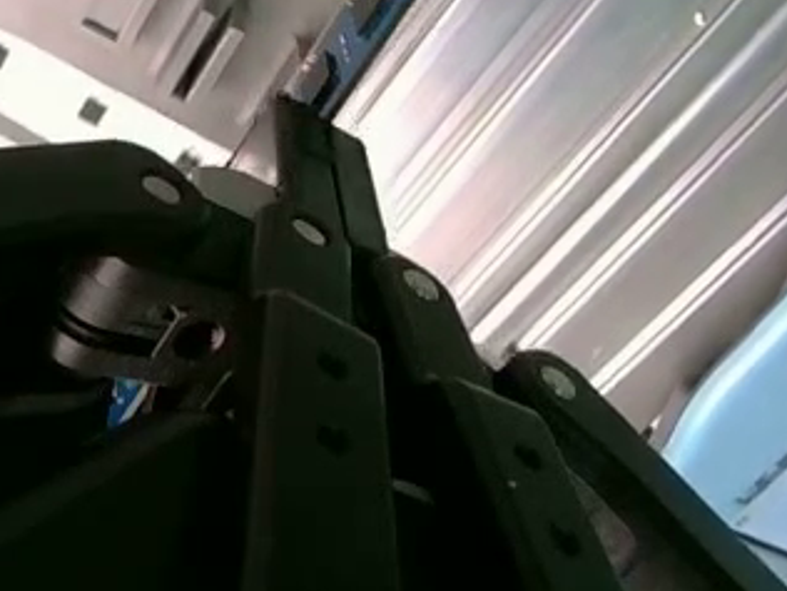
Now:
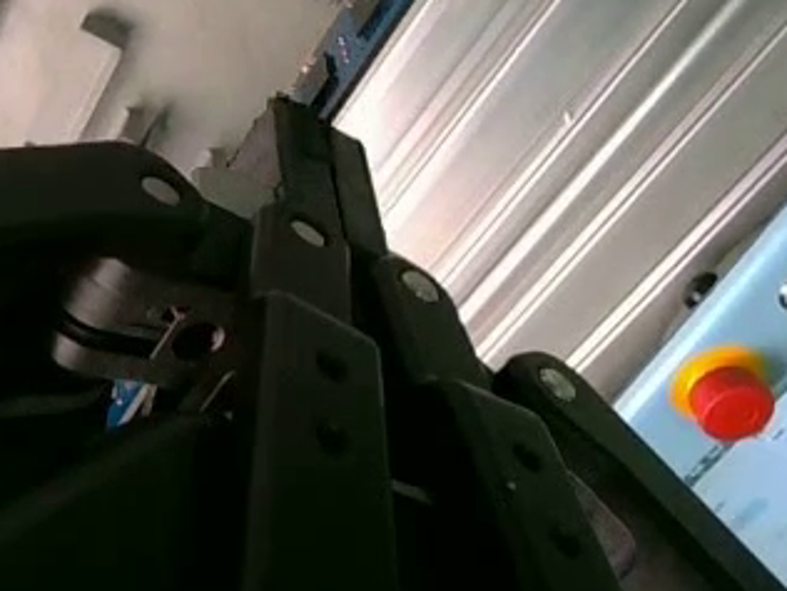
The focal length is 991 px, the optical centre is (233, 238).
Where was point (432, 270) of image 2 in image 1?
[533, 192]
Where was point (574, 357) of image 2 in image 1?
[677, 304]
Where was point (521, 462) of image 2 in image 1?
on the gripper
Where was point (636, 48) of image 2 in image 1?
out of view
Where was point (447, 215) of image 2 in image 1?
[556, 128]
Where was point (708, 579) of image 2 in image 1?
on the gripper
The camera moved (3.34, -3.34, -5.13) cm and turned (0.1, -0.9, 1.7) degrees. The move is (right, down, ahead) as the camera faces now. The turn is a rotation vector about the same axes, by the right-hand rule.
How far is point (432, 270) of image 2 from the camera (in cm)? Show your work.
Match in image 1: (533, 192)
Lens distortion: small
Corrected for the turn = (533, 192) rotated by (-0.1, 0.9, -1.7) degrees = (549, 184)
Parallax in x = 549 − 432 = 117 px
Pixels from centre = 549 − 233 = 316 px
Depth = (focal length × move right − pixels from centre × move ahead) / parallax = (991 × 3.34 − 316 × (-5.13)) / 117 = (3309.94 − (-1621.08)) / 117 = 4931.02 / 117 = 42.1 cm
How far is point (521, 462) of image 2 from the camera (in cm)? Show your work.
Match in image 1: it moves with the camera, so can't triangulate
Estimated depth ≈ 9.8 cm
